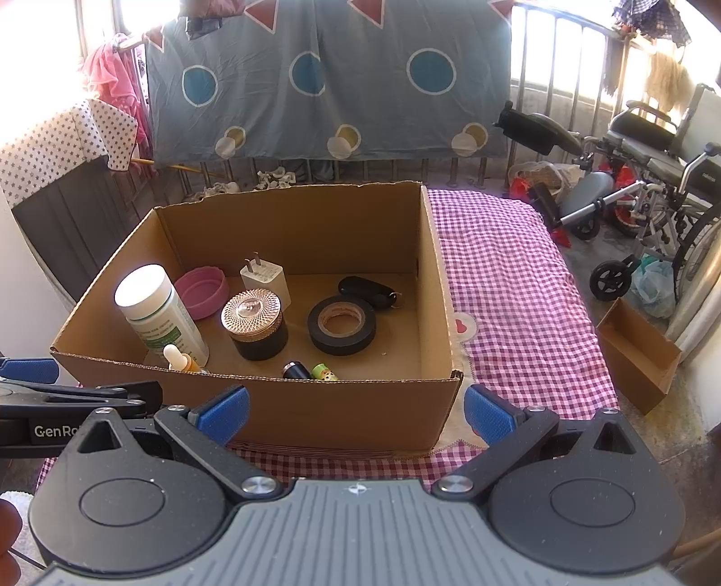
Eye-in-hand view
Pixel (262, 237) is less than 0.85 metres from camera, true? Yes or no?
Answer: Yes
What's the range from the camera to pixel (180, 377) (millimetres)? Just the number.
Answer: 163
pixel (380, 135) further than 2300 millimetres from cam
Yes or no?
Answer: No
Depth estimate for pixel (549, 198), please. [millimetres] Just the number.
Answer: 854
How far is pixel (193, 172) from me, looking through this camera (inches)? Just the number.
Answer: 60.9
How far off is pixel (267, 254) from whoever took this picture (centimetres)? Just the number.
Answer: 35.8
